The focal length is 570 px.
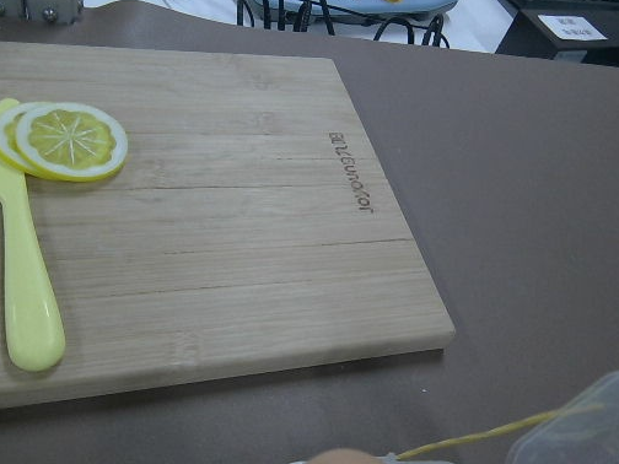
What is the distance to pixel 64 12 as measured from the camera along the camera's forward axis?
400 millimetres

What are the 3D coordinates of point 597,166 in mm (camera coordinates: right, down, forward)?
(230, -52, 466)

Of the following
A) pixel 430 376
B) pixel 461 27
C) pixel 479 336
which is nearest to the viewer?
pixel 430 376

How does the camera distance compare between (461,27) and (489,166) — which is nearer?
(489,166)

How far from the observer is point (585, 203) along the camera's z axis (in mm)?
431

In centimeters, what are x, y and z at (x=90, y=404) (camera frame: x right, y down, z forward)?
(-9.6, 7.6, 24.6)

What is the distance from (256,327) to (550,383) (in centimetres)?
16.9

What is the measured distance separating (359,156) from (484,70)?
0.693 ft

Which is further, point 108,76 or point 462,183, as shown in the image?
point 462,183

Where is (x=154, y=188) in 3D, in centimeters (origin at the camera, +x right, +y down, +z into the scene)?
(-8.6, -2.4, 31.4)

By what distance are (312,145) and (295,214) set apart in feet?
0.208

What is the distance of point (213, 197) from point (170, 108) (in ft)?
0.255

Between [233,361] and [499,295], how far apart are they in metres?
0.175

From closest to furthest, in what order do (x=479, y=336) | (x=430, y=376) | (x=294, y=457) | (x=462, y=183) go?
(x=294, y=457)
(x=430, y=376)
(x=479, y=336)
(x=462, y=183)

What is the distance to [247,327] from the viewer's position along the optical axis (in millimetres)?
274

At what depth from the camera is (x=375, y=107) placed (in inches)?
17.40

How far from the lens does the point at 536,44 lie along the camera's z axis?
0.699 metres

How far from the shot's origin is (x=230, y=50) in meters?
0.440

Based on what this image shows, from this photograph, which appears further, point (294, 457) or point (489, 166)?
point (489, 166)

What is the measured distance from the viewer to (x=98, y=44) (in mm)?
401

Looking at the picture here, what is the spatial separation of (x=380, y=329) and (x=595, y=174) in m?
0.268

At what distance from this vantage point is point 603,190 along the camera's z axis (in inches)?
17.59

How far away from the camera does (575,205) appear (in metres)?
0.425
